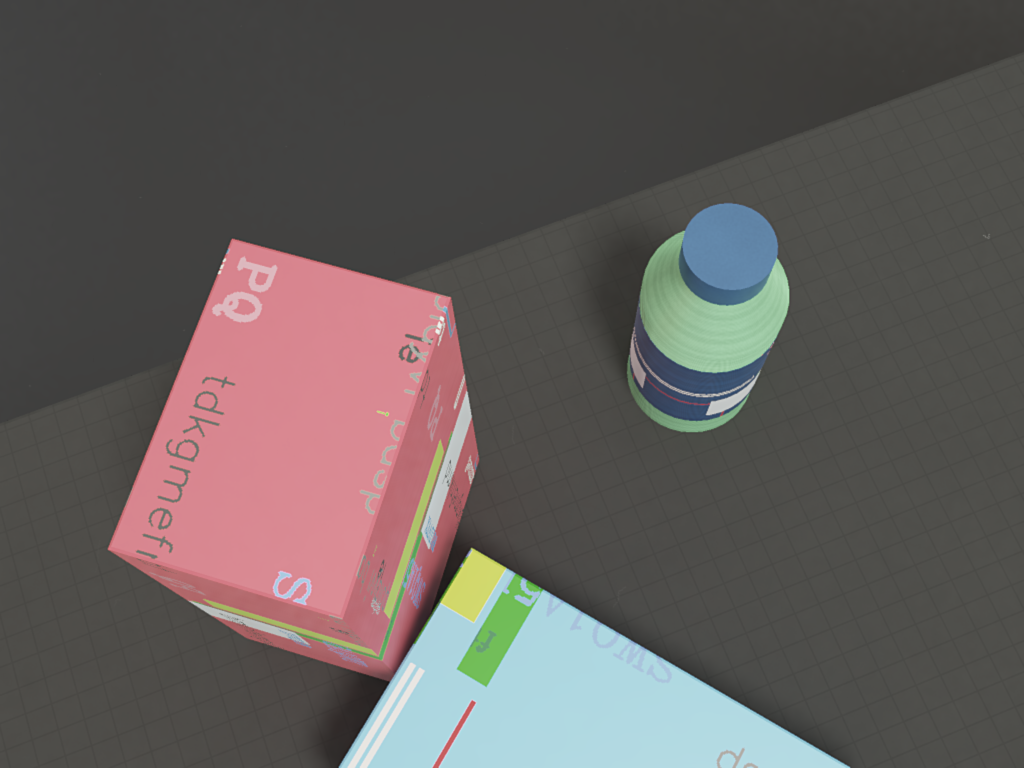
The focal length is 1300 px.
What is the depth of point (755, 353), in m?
0.44
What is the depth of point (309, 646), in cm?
44.2
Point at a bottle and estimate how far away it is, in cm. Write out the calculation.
Pixel: (707, 319)
Edges: (642, 287), (771, 346)
Apparent span = √((771 - 642)² + (346 - 287)²) = 142 px
Physical span ≈ 4.8 cm
Distance = focal length · physical span / apparent span = 1300 · 4.8 / 142 = 43.9 cm
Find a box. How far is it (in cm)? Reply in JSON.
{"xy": [309, 461], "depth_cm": 34.2}
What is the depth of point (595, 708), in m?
0.42
